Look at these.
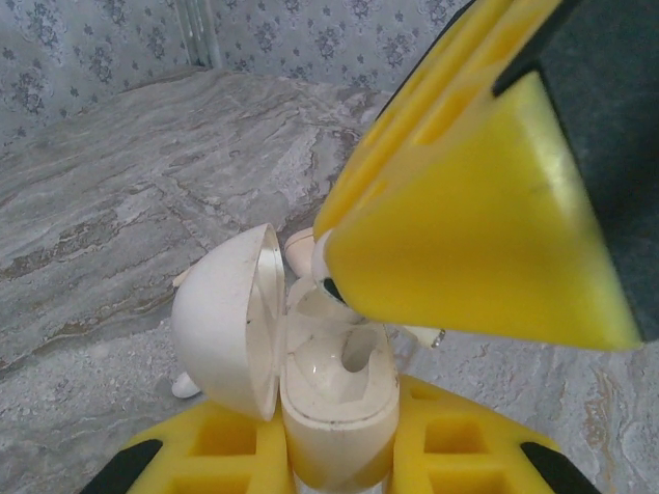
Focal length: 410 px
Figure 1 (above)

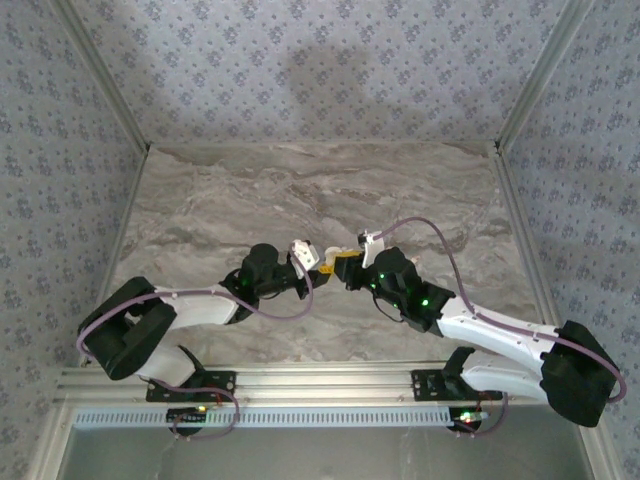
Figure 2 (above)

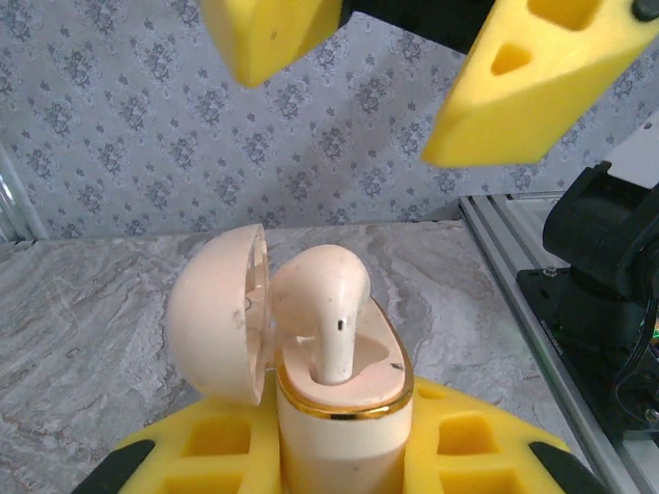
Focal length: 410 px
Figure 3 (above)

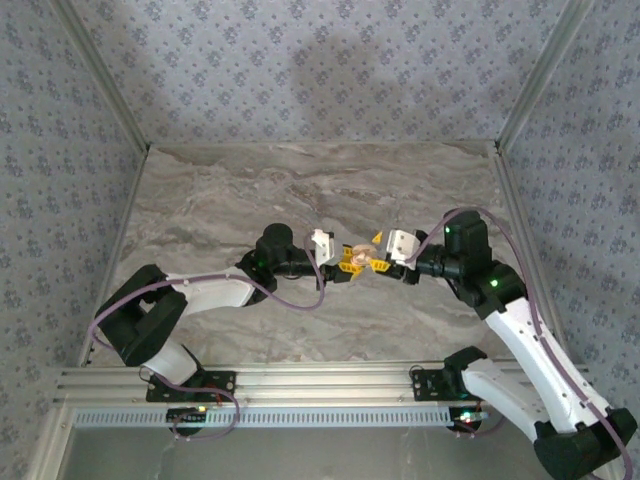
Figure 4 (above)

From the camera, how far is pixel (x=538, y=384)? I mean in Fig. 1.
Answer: In camera coordinates, pixel (x=538, y=384) has a depth of 23.7 centimetres.
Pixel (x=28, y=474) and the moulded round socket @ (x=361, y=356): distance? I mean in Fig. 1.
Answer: Measured point to point, pixel (x=28, y=474) and the moulded round socket @ (x=361, y=356) are 22.8 centimetres apart.
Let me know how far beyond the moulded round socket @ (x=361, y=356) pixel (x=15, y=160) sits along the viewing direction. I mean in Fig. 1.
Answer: The extra depth of pixel (x=15, y=160) over the moulded round socket @ (x=361, y=356) is 37.2 centimetres.
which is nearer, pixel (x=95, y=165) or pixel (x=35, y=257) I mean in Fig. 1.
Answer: Looking at pixel (x=95, y=165) and pixel (x=35, y=257), what sits nearer the lens is pixel (x=35, y=257).
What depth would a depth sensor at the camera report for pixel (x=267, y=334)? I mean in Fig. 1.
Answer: Pixel (x=267, y=334) lies at roughly 6.5 centimetres from the camera.
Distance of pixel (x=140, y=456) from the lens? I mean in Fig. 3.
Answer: The estimated depth of pixel (x=140, y=456) from the camera is 6.2 centimetres.
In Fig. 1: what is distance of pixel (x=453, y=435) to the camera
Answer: The range from the camera to pixel (x=453, y=435) is 6.9 centimetres.
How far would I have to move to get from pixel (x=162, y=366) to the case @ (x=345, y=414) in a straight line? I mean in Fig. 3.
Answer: The distance of pixel (x=162, y=366) from the case @ (x=345, y=414) is about 36.6 centimetres.
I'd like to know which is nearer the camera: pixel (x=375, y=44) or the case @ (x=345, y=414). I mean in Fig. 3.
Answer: Measured from the camera, the closer of pixel (x=375, y=44) and the case @ (x=345, y=414) is the case @ (x=345, y=414).
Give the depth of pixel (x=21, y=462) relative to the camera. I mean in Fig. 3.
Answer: Looking through the camera, pixel (x=21, y=462) is about 30.1 centimetres away.
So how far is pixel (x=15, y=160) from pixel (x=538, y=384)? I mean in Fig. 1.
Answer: Straight-line distance, pixel (x=15, y=160) to pixel (x=538, y=384): 54.1 centimetres.
